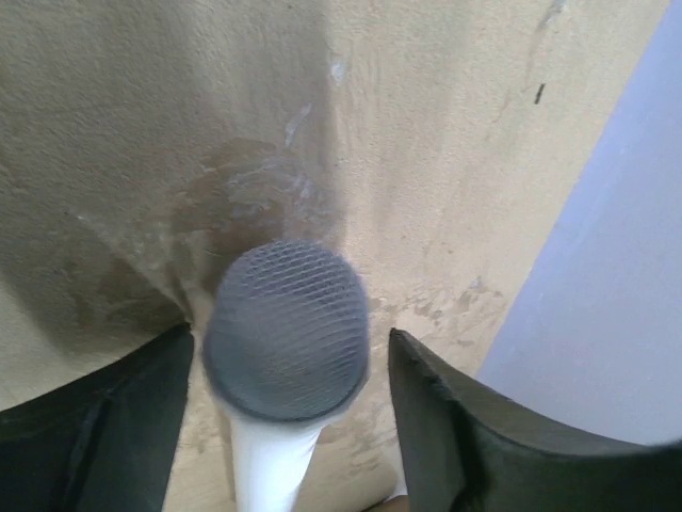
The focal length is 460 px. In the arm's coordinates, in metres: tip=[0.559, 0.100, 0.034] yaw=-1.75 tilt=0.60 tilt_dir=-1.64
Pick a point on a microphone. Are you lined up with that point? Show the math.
Microphone: pixel (283, 352)
Going straight down, the gripper lands at: (260, 297)
Offset right in the image ≈ -0.012 m (measured parallel to the ground, though from here the point appears right of the landing spot)
Offset up in the image ≈ 0.021 m (measured parallel to the ground, though from here the point appears below the landing spot)
Image right, in the arm's axes = (cos(yaw), sin(yaw)) = (cos(-1.75), sin(-1.75)) = (-0.178, -0.984)
Image up, in the arm's axes = (-sin(yaw), cos(yaw)) = (0.984, -0.178)
Move = offset right × image right + offset up × image up = -0.012 × (-0.178, -0.984) + 0.021 × (0.984, -0.178) = (0.023, 0.008) m
Target = tip + move = (0.559, 0.100) + (0.023, 0.008) = (0.582, 0.108) m
Distance to move = √(0.023² + 0.008²) = 0.024 m
Lined up (within 0.02 m)? 0.024 ≥ 0.02, so no
